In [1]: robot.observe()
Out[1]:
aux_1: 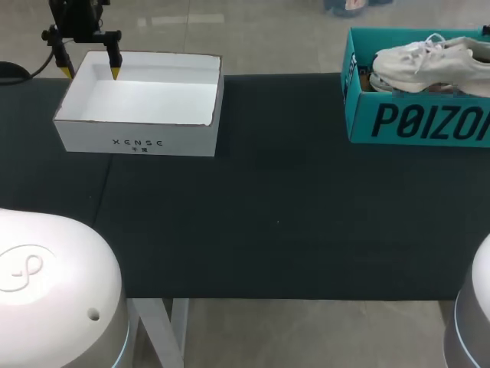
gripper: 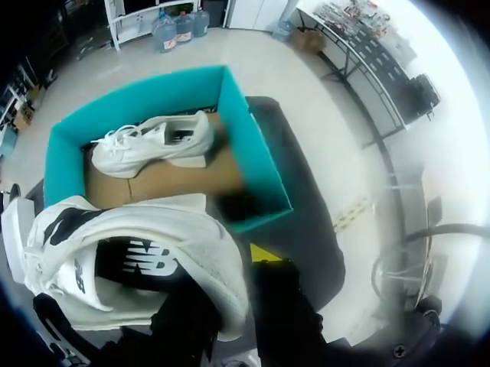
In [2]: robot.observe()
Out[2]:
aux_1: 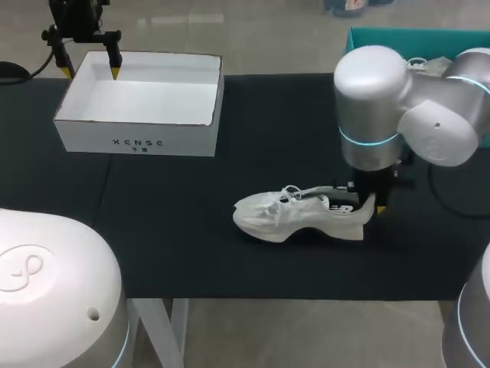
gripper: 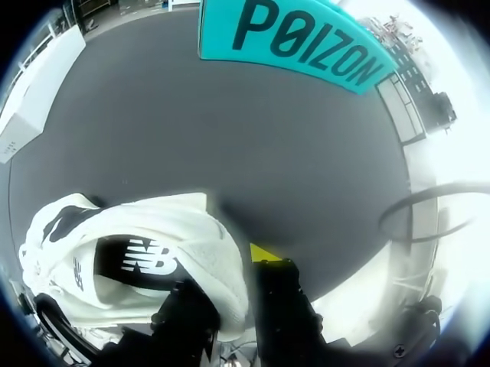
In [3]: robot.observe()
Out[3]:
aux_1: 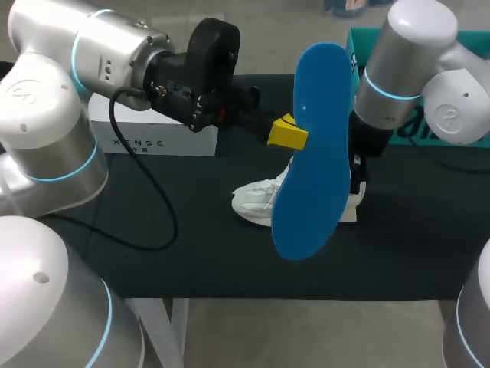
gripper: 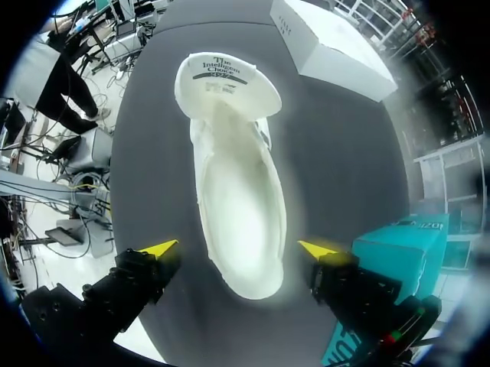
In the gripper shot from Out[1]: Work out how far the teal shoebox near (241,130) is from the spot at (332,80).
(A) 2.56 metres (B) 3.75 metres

A

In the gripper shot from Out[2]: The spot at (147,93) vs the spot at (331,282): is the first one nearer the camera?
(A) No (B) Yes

B

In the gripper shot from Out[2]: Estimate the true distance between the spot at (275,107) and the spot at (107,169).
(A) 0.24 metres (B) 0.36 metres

A

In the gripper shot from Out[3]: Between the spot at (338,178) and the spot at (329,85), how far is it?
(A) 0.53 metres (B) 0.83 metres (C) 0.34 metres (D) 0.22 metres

D

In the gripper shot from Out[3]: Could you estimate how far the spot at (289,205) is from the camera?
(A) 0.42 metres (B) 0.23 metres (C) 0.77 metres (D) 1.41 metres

B

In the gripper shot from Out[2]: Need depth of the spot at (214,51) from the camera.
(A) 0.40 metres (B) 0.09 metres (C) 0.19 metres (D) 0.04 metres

C

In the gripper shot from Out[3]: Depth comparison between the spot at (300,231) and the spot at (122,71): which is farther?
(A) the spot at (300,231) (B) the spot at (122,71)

B

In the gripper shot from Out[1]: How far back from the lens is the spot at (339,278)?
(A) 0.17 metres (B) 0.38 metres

B

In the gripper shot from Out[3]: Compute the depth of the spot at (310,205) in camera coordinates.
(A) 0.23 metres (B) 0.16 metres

A

